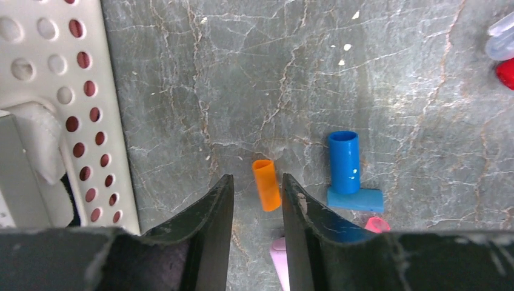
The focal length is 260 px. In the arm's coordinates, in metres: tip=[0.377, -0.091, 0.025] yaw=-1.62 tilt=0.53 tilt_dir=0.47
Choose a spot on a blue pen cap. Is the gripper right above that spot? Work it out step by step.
Blue pen cap: at (345, 161)
Going straight down, the gripper lands at: (260, 174)
Gap right in the image ~ 0.045 m
Gap up in the image ~ 0.016 m
Image right, in the arm's axes = (cos(yaw), sin(yaw)) = (cos(-1.62), sin(-1.62)) = (-0.049, -0.999)
Image up, in the arm's axes = (-sin(yaw), cos(yaw)) = (0.999, -0.049)
Move = gap right * image right + gap up * image up = 0.045 * (-0.049, -0.999) + 0.016 * (0.999, -0.049) = (0.014, -0.046) m
New position = tip + move = (0.377, -0.091) + (0.014, -0.046) = (0.391, -0.137) m
Distance to move = sqrt(0.014**2 + (-0.046)**2) = 0.048 m
Lined up (within 0.02 m)? 0.048 >= 0.02, so no
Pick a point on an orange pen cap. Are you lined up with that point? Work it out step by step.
Orange pen cap: at (267, 185)
Going straight down, the gripper lands at: (260, 174)
Gap right in the image ~ 0.004 m
Gap up in the image ~ -0.007 m
Image right, in the arm's axes = (cos(yaw), sin(yaw)) = (cos(-1.62), sin(-1.62)) = (-0.049, -0.999)
Image up, in the arm's axes = (-sin(yaw), cos(yaw)) = (0.999, -0.049)
Move = gap right * image right + gap up * image up = 0.004 * (-0.049, -0.999) + (-0.007) * (0.999, -0.049) = (-0.007, -0.004) m
New position = tip + move = (0.377, -0.091) + (-0.007, -0.004) = (0.370, -0.095) m
Distance to move = sqrt((-0.007)**2 + (-0.004)**2) = 0.008 m
Lined up (within 0.02 m)? 0.008 < 0.02, so yes
